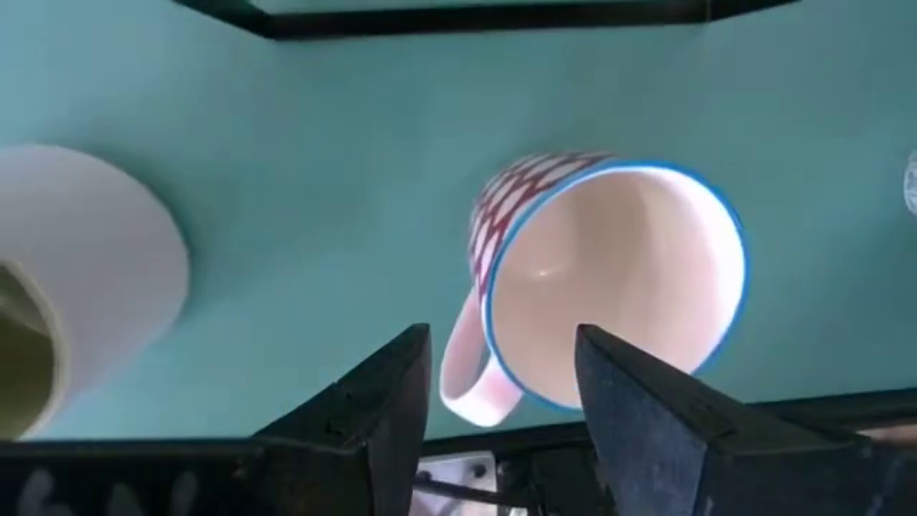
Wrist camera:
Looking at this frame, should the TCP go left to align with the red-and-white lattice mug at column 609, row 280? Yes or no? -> no
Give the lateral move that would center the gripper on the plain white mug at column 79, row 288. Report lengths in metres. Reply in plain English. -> Best guess: 0.136 m to the left.
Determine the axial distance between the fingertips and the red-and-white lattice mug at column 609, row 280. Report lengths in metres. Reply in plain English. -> Roughly 0.091 m.
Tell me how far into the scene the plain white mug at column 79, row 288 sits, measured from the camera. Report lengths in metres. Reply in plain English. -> Maybe 0.150 m.
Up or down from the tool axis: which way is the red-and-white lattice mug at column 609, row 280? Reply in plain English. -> The gripper should go down.
